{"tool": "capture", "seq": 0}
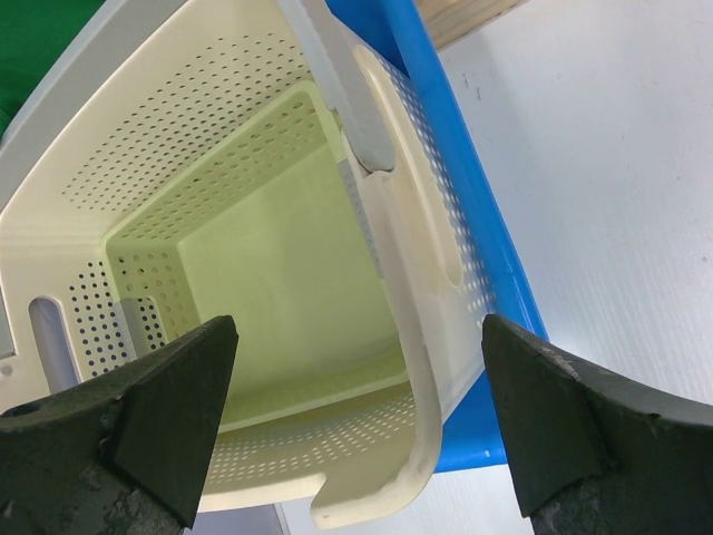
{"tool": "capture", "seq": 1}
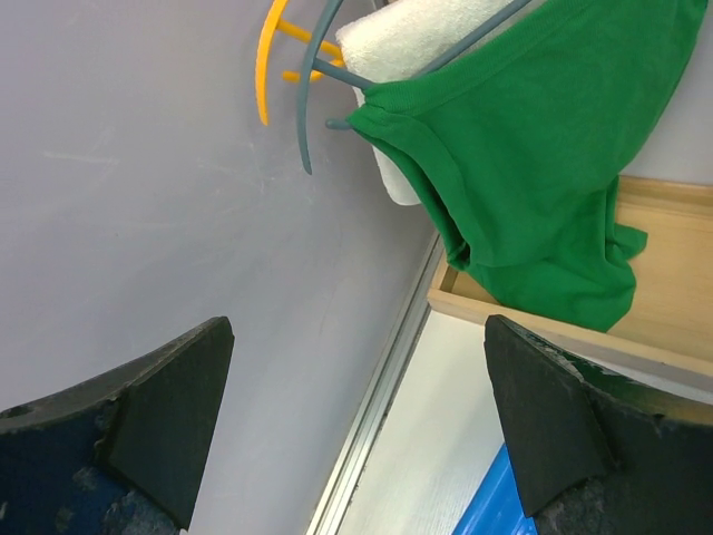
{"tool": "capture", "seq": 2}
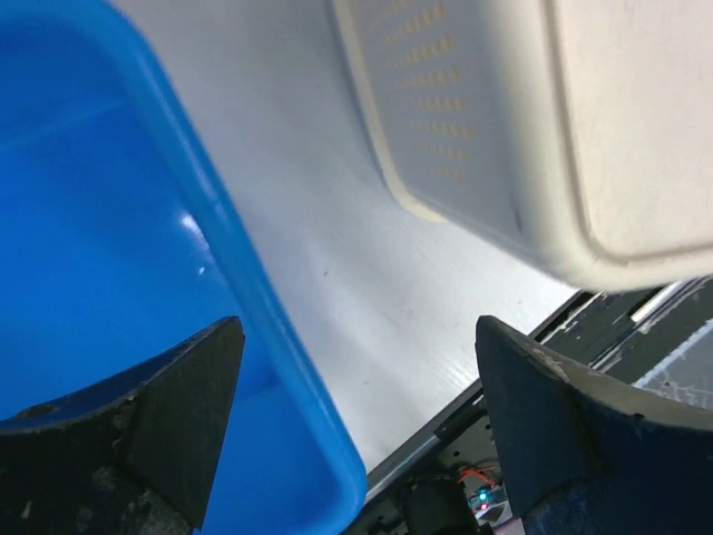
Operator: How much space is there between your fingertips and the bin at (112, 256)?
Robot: About 22.6 cm
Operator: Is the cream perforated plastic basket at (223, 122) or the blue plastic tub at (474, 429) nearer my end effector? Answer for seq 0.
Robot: The blue plastic tub
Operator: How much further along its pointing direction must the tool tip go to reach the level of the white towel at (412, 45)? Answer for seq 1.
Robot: About 19.9 cm
